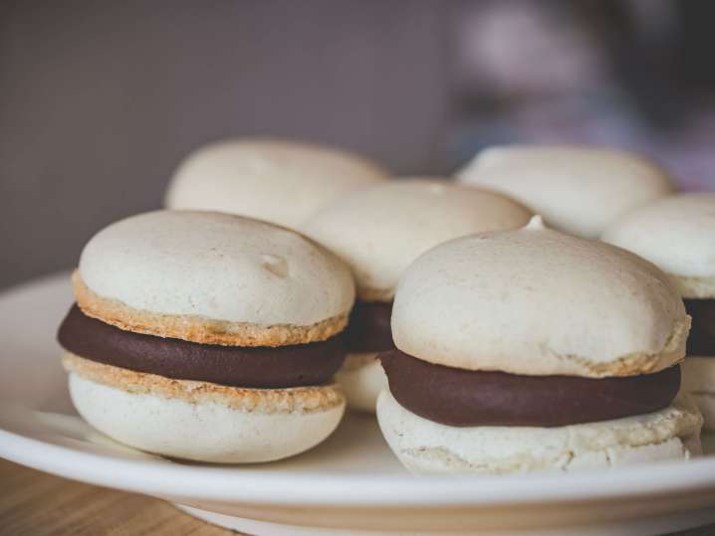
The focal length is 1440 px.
[request] The top macaron shell at (540, 307), length end to end? Tell me briefly.
[reply] Probably 4.3 cm.
[request] What size is the bottom macaron shell at (539, 441) along its longest edge? Answer in a sentence.
[reply] I'd put the bottom macaron shell at (539, 441) at 4.5 cm.
[request] How long is the chocolate ganache filling at (520, 395)? Answer in a sentence.
[reply] It measures roughly 4.1 cm.
[request] Does the macaron at (536, 357) surpass 7.1 cm in width?
[reply] No.
[request] distance camera the bottom macaron shell at (539, 441)
Tell me briefly.
[reply] 20.7 cm from the camera.
